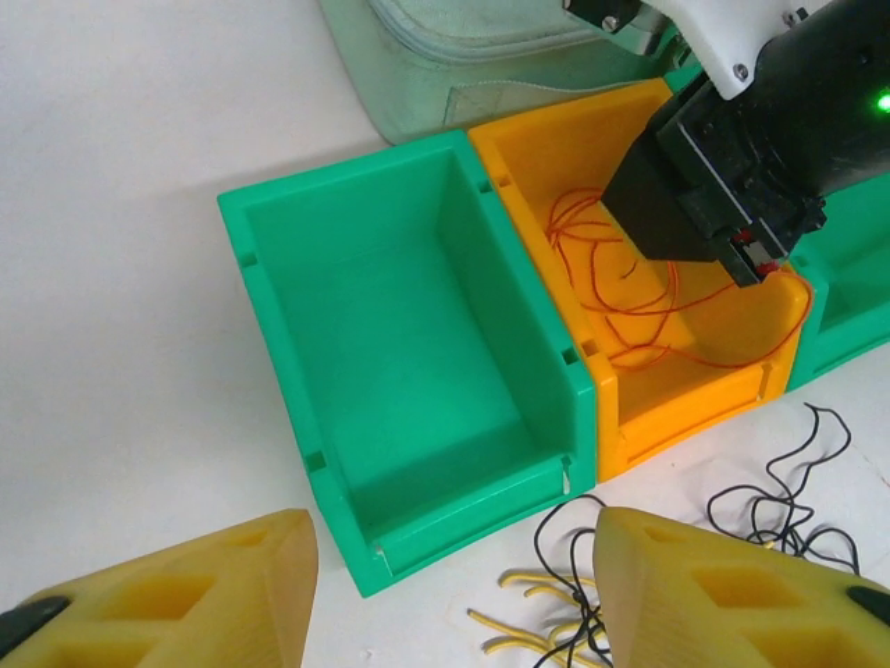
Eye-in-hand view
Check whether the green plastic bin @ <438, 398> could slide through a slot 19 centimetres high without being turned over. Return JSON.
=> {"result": true}
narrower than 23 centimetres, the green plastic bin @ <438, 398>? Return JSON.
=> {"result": true}
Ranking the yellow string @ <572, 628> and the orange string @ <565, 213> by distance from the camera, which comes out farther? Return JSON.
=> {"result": "orange string"}
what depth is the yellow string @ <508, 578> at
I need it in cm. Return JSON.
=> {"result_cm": 27.0}
